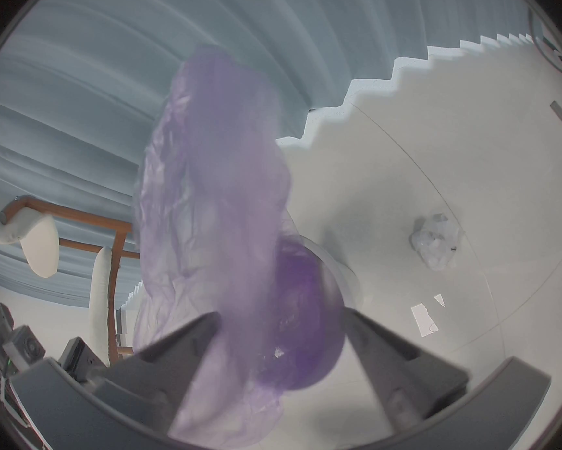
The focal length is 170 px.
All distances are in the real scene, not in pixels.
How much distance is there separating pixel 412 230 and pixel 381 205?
0.097m

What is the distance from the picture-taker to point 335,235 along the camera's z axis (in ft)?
1.397

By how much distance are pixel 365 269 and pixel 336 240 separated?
0.103 meters

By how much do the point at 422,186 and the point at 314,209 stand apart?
294 mm

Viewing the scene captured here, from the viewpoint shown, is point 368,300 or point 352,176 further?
point 352,176

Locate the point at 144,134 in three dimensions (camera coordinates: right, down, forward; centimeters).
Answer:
(-43.1, -29.2, 40.4)

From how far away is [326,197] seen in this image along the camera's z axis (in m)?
0.468

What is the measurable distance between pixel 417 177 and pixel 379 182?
0.324 ft

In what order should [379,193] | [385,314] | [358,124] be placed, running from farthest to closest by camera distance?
[358,124], [379,193], [385,314]

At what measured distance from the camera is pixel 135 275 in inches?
44.07

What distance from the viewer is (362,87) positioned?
47.6 centimetres

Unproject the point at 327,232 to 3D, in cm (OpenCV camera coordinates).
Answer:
(12.5, 2.0, 44.1)

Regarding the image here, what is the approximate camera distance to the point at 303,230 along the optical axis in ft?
1.586

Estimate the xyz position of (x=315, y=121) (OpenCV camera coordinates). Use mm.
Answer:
(129, -386, 564)

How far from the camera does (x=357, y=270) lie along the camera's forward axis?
37.2cm

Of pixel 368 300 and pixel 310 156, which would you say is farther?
pixel 310 156

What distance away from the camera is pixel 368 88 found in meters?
0.465

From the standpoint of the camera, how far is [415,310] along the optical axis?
0.894 feet

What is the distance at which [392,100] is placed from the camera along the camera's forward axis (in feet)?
1.334

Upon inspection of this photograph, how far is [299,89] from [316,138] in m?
0.176

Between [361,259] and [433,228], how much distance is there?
0.175m

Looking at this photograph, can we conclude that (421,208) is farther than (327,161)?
No

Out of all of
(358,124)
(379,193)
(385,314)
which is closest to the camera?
(385,314)
